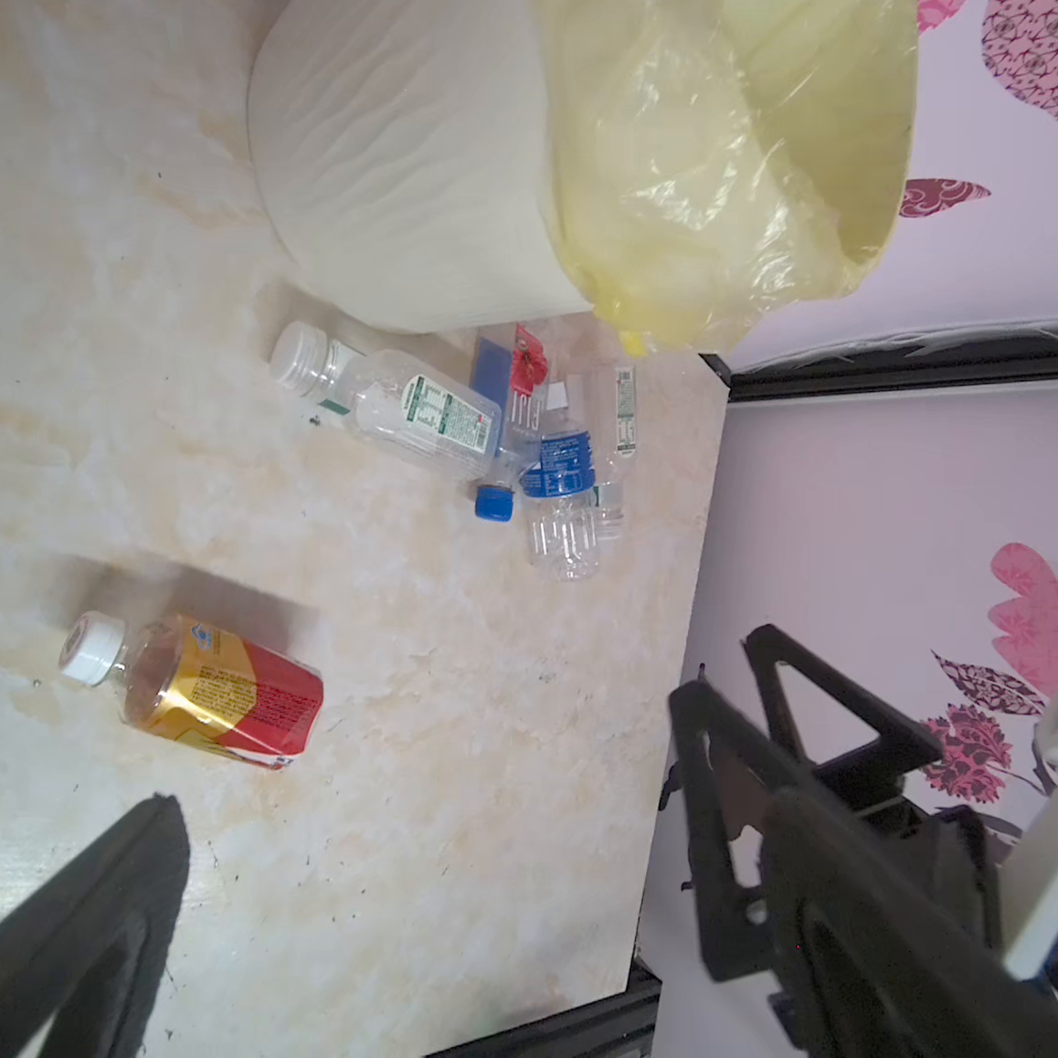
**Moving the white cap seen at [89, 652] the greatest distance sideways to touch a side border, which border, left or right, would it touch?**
right

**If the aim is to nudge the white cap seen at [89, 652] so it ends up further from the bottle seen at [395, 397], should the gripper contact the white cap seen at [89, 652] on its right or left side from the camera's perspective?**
right

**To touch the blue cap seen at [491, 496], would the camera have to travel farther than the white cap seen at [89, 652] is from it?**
yes

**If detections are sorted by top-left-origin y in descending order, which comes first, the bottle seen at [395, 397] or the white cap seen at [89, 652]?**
the white cap

